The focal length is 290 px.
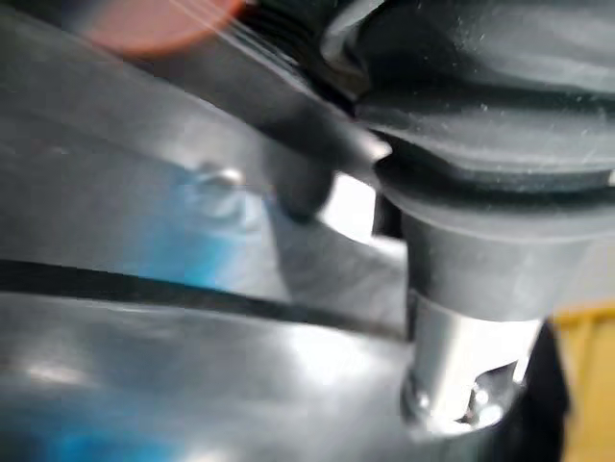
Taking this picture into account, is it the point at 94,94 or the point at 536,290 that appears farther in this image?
the point at 94,94

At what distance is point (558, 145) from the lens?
46 mm

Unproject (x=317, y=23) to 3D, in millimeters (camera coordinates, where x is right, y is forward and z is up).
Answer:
(0, 83, 61)

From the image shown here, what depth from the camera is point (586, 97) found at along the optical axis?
1.72 inches

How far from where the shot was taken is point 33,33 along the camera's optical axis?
7.7cm

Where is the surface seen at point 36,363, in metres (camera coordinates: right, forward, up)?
(-0.085, 0.088, -0.037)

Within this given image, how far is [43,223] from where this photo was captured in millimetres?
89

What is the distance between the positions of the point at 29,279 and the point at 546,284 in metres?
0.138

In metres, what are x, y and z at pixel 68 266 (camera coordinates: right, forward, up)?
(-0.079, 0.093, -0.008)

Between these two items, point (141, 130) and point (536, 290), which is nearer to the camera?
point (536, 290)

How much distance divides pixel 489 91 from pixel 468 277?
0.124 feet

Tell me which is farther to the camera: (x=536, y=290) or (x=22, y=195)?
(x=22, y=195)

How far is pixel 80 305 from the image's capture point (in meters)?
0.092

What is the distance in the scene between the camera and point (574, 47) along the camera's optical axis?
0.039 meters

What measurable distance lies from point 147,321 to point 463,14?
11.6cm

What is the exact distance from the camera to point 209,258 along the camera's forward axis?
0.108 m

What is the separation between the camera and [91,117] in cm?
8.8

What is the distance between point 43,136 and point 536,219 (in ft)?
0.409

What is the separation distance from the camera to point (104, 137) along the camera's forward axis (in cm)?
9.1

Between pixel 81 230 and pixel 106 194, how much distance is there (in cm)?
1.4
